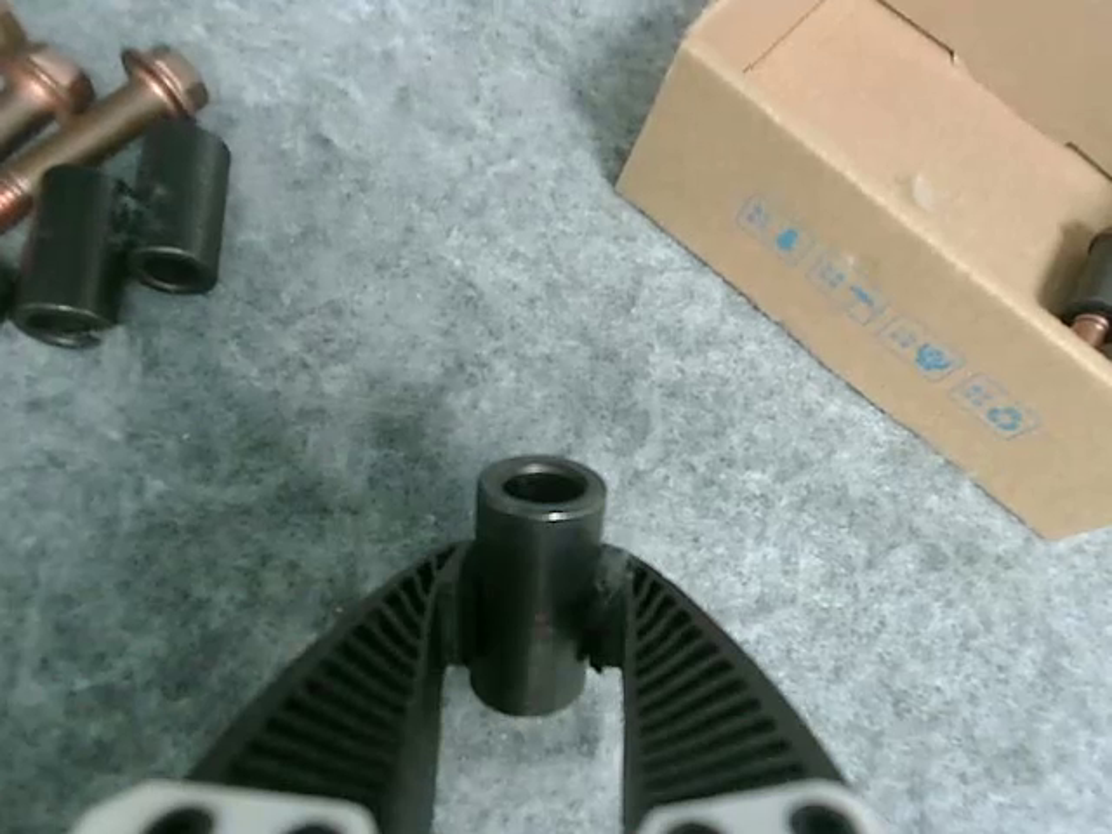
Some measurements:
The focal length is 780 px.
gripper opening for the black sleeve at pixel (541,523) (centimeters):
2.0
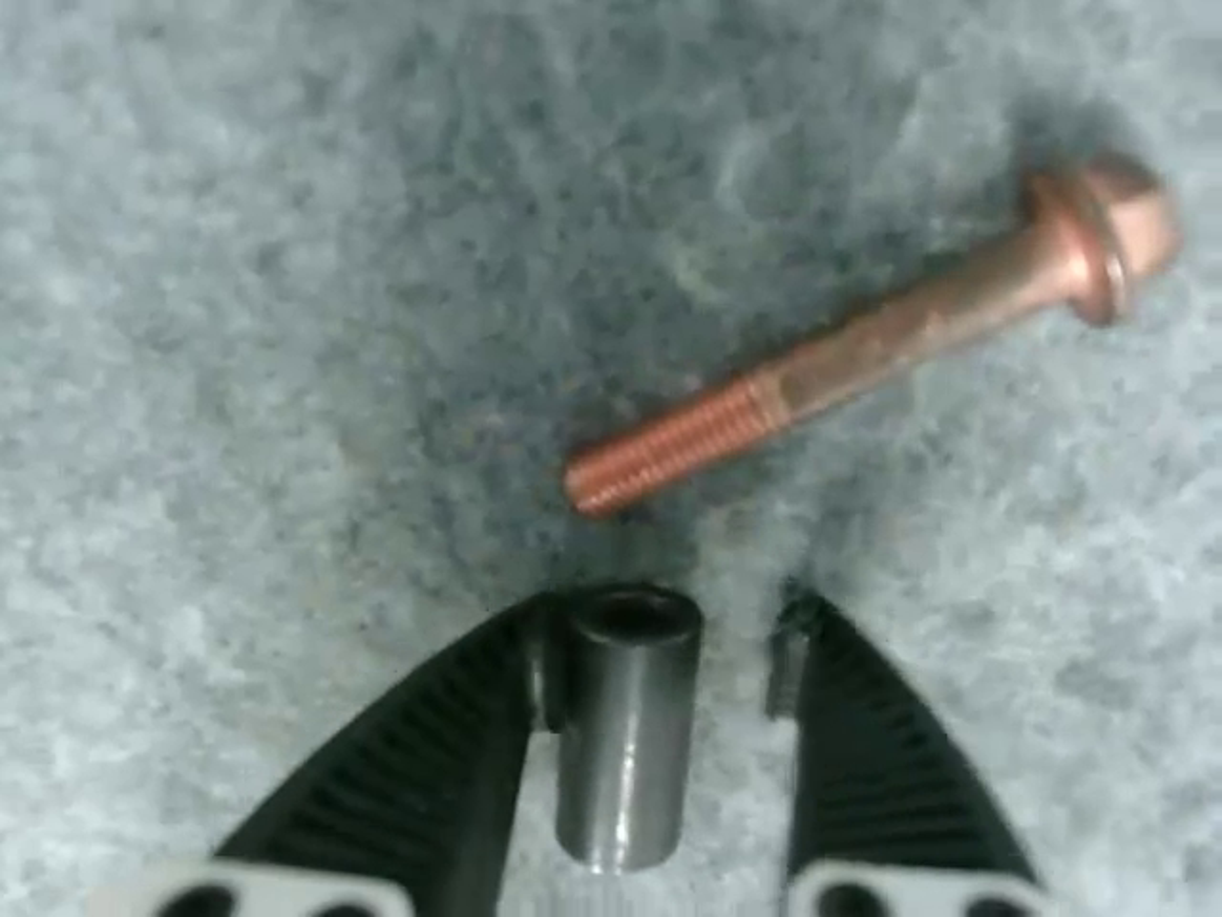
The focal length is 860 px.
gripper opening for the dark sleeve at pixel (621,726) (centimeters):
2.0
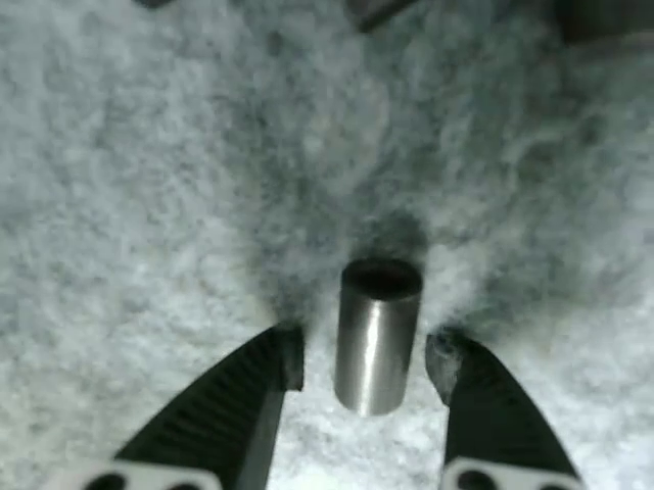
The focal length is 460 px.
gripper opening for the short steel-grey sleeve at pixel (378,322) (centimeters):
1.9
